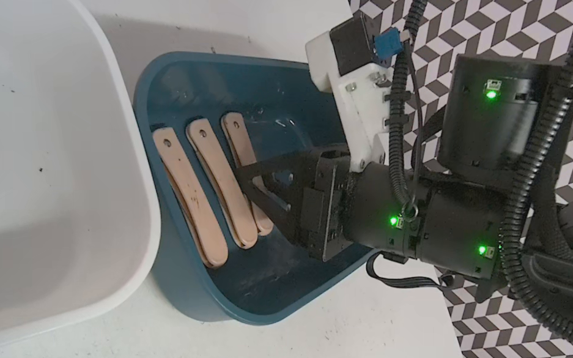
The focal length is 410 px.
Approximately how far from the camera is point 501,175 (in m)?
0.238

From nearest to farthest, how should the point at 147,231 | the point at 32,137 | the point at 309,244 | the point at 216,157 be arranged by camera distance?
the point at 147,231
the point at 32,137
the point at 309,244
the point at 216,157

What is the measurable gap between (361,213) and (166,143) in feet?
0.498

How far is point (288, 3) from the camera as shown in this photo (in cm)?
53.5

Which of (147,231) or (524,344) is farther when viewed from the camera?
(524,344)

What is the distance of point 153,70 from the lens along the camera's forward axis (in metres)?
0.256

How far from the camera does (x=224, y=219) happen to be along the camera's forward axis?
1.115 feet

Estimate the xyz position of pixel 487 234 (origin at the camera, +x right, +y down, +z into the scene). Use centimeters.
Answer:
(12.2, 3.2, 24.2)

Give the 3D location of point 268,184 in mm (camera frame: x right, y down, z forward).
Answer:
(-13, 8, 346)

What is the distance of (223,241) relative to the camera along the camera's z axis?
0.317 meters

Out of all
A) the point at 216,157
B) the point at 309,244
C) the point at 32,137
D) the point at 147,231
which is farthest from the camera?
the point at 216,157

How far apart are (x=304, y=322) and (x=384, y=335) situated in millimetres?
141

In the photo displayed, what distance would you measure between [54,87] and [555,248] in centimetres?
28.7

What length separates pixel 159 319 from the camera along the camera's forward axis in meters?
0.268

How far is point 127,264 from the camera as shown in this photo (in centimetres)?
21.0

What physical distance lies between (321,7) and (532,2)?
0.275m

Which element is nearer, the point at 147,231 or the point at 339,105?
the point at 147,231

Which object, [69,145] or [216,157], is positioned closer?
[69,145]

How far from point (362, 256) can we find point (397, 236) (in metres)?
0.088

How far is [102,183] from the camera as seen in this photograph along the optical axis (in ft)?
0.781

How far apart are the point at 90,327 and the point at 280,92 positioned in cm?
25.0

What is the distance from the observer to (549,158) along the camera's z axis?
21.9cm

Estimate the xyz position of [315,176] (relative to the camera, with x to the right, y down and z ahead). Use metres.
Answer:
(0.021, 0.001, 0.283)
